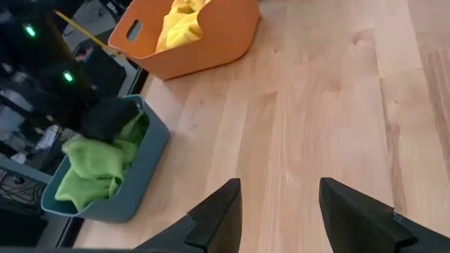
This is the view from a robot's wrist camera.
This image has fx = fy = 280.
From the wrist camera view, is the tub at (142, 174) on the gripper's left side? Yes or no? yes
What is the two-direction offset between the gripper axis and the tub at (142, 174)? Go 188 millimetres to the left and 133 millimetres down.
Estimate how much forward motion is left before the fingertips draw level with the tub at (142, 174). Something like 295 millimetres.
